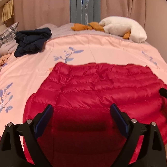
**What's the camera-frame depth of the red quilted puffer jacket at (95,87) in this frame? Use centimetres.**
14.0 cm

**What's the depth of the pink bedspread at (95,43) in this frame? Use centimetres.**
49.5 cm

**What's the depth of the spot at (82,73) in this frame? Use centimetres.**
19.6 cm

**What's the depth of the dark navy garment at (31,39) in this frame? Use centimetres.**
39.3 cm

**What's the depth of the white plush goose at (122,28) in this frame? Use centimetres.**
52.1 cm

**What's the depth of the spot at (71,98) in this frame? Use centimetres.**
13.0 cm

